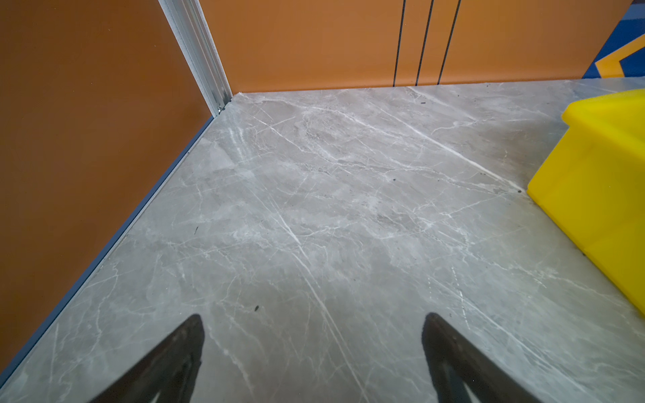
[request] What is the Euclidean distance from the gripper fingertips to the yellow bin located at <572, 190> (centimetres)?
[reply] 21.2 centimeters
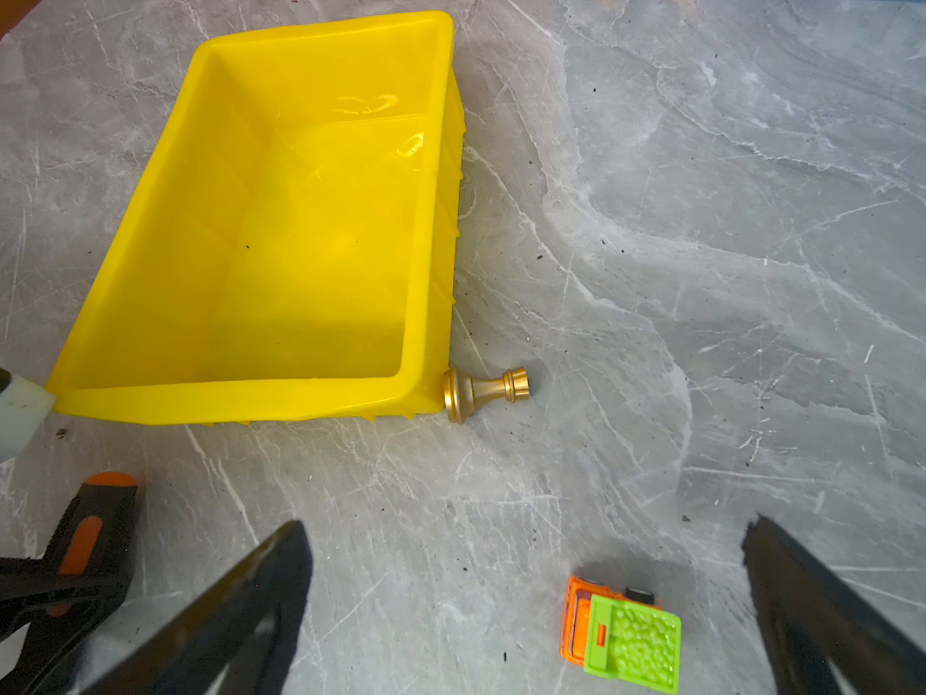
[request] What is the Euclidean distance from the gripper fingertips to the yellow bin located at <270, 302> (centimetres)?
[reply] 26.9 centimeters
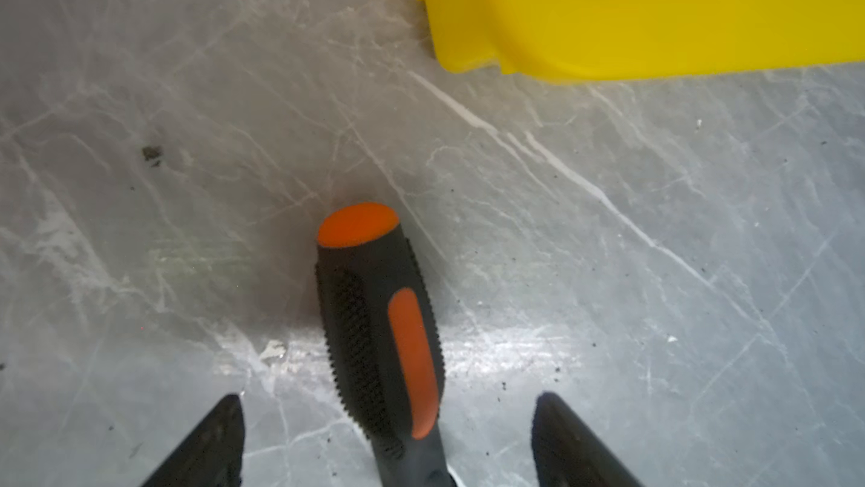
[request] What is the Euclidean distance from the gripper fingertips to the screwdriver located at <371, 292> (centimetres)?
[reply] 2.9 centimeters
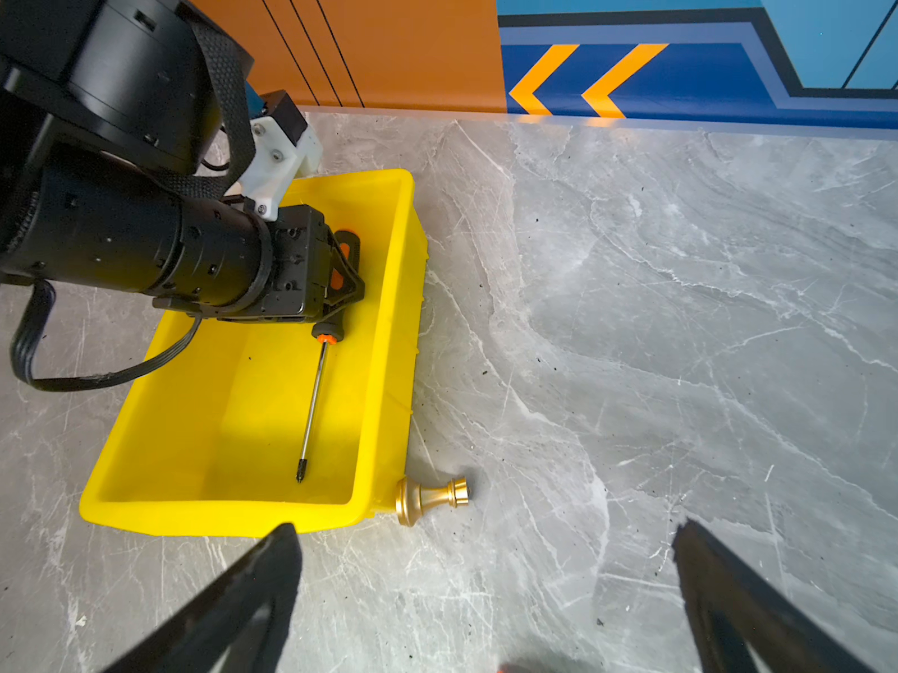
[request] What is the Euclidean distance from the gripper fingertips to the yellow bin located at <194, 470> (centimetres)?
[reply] 29.6 centimeters
